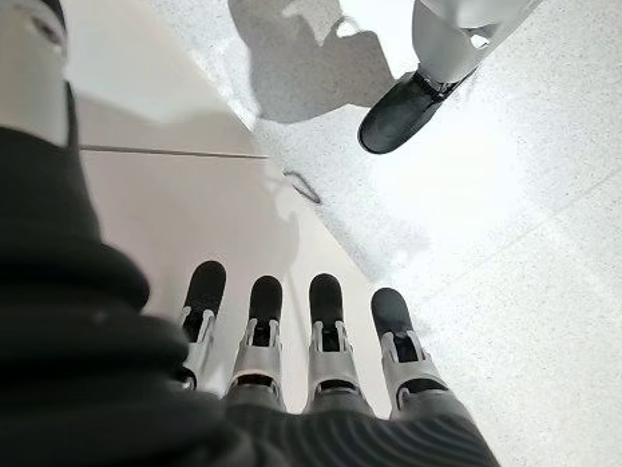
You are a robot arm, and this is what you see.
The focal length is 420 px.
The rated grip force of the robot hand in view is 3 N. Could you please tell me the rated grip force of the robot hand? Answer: The rated grip force of the robot hand is 3 N.
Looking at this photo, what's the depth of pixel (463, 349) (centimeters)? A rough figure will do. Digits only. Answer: 62
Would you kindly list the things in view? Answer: In view are a robot hand with black-tipped grey fingers, a black ribbed part, a pale flat surface with a dark seam, a small thin dark loop, and a speckled light floor with shadows.
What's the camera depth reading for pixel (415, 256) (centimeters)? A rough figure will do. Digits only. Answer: 61
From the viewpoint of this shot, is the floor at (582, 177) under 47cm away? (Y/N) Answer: N
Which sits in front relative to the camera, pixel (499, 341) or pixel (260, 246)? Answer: pixel (260, 246)
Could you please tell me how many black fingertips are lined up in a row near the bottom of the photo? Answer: There are four black fingertips in the row.
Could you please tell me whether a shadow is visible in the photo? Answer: Yes, there is.
